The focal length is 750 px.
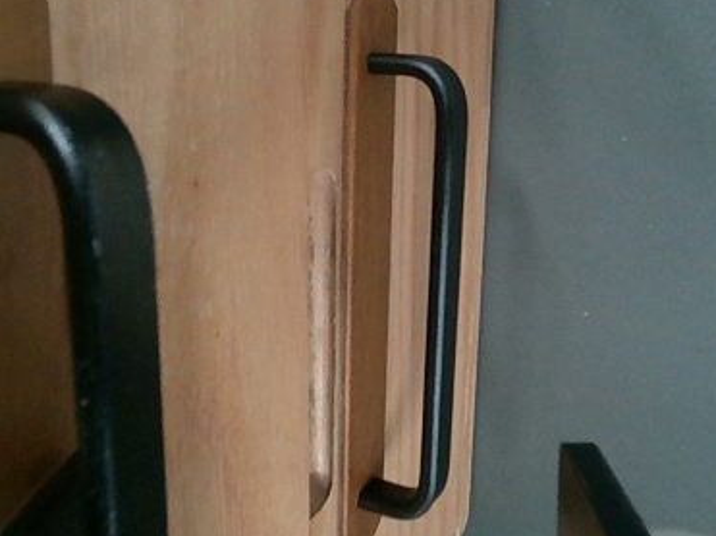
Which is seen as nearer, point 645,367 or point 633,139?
point 633,139

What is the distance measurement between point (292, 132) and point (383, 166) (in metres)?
0.057

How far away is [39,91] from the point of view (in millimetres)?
113

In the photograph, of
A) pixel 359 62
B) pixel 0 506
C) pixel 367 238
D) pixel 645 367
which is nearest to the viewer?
pixel 0 506

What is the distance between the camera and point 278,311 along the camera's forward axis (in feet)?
0.726

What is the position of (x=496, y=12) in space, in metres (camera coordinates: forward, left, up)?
(0.351, -0.068, 0.125)

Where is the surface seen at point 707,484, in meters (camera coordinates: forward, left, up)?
(0.360, -0.168, -0.104)

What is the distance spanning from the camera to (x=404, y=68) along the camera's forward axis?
239 mm

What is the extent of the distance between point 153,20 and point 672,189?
256 millimetres

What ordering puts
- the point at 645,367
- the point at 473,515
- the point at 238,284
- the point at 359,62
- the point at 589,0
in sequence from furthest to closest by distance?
the point at 473,515 → the point at 645,367 → the point at 589,0 → the point at 359,62 → the point at 238,284

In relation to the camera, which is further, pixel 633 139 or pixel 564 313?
pixel 564 313

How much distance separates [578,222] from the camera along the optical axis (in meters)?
0.358

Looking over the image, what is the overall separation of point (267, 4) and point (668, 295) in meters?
0.243

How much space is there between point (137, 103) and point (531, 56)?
24.1cm

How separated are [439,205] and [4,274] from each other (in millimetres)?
142

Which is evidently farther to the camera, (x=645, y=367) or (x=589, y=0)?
(x=645, y=367)

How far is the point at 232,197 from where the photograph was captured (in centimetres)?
19.2

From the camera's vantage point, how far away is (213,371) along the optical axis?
0.647 ft

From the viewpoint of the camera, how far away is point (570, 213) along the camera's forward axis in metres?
0.359

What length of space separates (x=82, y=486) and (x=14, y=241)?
4.4 cm

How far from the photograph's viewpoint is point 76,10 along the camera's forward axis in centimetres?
13.8

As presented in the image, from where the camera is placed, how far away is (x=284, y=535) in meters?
0.244

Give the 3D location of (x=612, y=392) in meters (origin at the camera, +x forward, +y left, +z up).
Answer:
(0.372, -0.127, -0.061)
